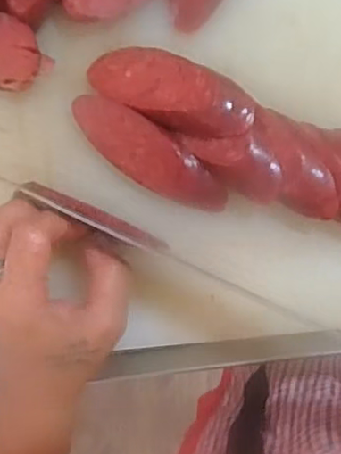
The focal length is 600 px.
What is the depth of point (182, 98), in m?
0.333
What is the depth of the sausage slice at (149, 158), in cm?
35.1
